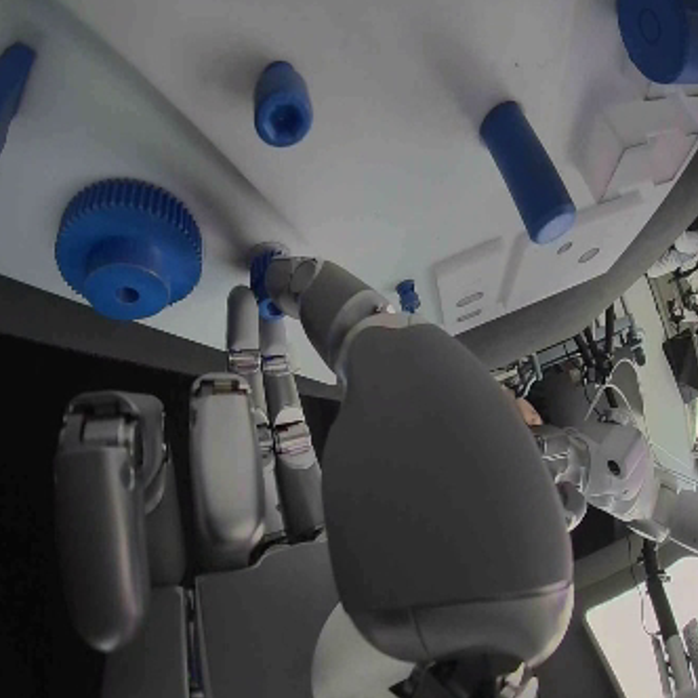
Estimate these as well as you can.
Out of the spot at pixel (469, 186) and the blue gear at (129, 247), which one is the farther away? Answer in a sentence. Between the spot at pixel (469, 186) and the blue gear at (129, 247), the greater distance from the camera belongs to the spot at pixel (469, 186).
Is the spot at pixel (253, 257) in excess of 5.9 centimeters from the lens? Yep.
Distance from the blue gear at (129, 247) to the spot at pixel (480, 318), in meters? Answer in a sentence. A string stretched from the spot at pixel (480, 318) to the blue gear at (129, 247) would measure 0.307 meters.
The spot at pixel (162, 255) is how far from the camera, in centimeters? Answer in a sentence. Along the camera's viewing axis, the spot at pixel (162, 255) is 9.2 centimeters out.
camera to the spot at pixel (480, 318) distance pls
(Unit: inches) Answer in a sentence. The depth of the spot at pixel (480, 318) is 11.5 inches.
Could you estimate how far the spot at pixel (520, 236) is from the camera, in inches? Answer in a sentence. The spot at pixel (520, 236) appears at a camera distance of 6.5 inches.
